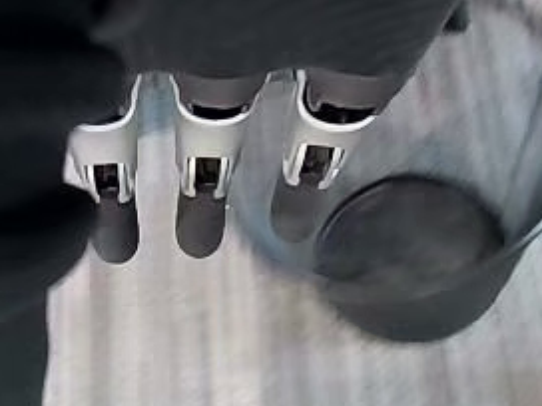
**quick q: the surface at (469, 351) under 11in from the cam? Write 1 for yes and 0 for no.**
0

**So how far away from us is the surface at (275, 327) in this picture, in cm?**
~62.5cm.

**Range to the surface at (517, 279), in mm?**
~587mm.

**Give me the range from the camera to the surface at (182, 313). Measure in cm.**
~65.6cm.

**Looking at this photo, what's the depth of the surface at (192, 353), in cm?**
~63.8cm.

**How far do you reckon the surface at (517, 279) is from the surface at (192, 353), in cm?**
~32.1cm.

